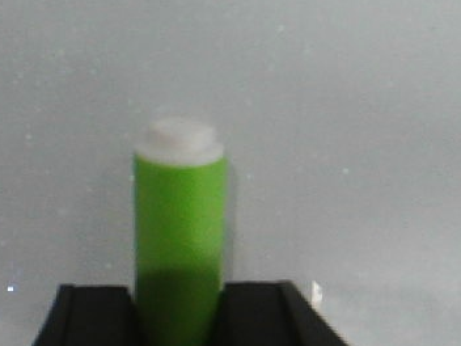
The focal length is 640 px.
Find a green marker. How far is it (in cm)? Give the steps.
Location: (180, 161)
Edges: (136, 304), (215, 304)
Size in the image = 215 − 136 = 79 px
Physical size ≈ 1.3 cm
Depth = focal length × physical size / size in the image = 640 × 1.3 / 79 = 10.5 cm
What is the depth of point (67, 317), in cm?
10.0
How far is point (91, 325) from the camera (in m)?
0.098
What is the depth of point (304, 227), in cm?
12.2
